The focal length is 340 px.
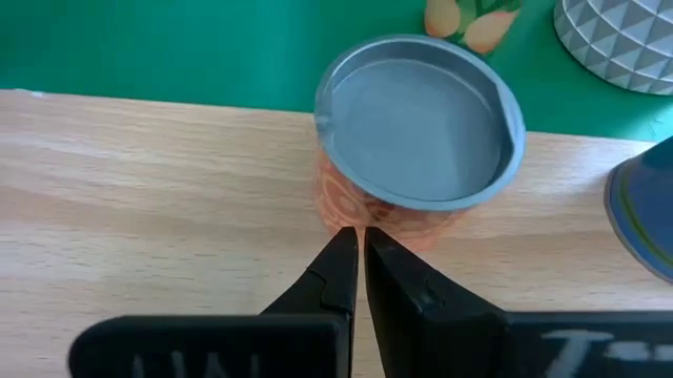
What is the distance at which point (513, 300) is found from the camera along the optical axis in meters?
0.141

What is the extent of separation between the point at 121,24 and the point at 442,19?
228mm

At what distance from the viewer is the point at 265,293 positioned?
13.4 cm

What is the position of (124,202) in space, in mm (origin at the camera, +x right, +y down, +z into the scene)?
(-90, 7, 145)

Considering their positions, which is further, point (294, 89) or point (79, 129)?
point (294, 89)

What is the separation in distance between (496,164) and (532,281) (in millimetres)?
71

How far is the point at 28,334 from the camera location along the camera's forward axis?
0.122 metres

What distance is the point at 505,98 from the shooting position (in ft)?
0.354

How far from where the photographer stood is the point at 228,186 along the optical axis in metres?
0.152

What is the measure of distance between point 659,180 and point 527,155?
0.164 ft

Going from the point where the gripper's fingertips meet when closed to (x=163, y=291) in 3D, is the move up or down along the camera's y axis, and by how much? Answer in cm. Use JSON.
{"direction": "down", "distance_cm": 2.2}

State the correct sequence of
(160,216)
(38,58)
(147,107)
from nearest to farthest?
(160,216) < (147,107) < (38,58)

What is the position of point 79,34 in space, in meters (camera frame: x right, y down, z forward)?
(-0.179, -0.107, 0.237)

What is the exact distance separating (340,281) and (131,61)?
0.779ft

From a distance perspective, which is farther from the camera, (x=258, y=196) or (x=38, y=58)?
(x=38, y=58)

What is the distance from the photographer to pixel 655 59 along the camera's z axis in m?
0.223

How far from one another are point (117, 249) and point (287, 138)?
0.281 feet

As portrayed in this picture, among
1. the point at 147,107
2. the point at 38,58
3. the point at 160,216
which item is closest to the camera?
the point at 160,216

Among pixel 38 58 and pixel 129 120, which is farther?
pixel 38 58

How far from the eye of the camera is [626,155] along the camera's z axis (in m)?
0.175

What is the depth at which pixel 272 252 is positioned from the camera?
5.56 inches

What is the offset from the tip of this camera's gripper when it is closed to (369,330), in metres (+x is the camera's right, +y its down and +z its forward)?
(0.003, 0.037, 0.023)

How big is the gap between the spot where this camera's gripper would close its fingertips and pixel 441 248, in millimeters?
53

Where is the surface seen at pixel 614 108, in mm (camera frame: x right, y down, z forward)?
(201, -56, 242)

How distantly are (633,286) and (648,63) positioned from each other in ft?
0.553

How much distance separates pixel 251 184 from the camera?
0.153 m

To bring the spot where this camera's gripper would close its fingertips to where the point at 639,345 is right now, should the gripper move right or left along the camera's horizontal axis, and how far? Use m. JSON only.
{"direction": "right", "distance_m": 0.022}
